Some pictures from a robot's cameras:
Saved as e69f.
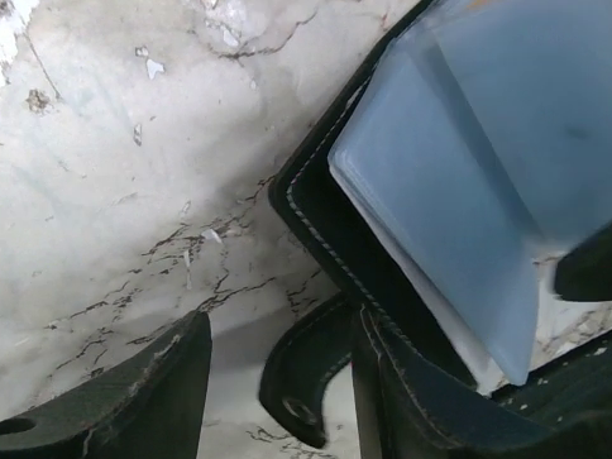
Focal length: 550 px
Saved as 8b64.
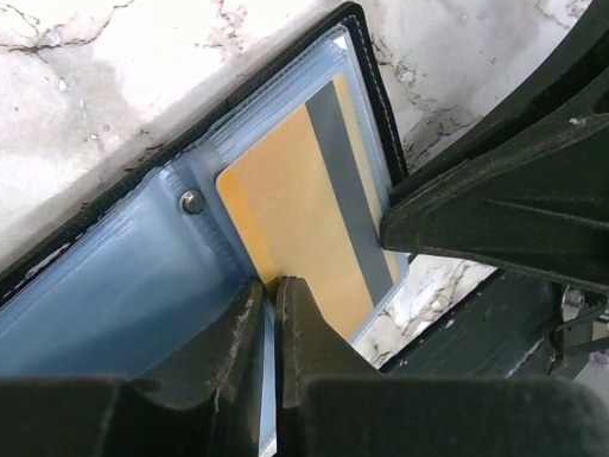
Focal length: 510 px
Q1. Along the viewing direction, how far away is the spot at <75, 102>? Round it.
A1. 0.12 m

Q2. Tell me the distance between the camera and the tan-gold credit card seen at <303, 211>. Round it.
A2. 0.16 m

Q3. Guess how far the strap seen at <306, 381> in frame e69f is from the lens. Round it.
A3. 0.18 m

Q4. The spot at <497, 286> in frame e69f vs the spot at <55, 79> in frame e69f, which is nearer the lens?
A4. the spot at <55, 79> in frame e69f

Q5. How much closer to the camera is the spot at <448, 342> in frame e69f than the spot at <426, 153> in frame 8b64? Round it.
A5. 0.05 m

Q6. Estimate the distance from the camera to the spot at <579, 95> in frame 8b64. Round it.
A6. 0.14 m

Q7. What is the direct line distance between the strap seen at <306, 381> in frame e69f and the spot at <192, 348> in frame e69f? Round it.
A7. 0.06 m

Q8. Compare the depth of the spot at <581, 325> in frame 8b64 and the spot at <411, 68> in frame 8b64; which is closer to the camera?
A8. the spot at <411, 68> in frame 8b64

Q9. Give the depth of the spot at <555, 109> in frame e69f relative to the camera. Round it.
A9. 0.15 m

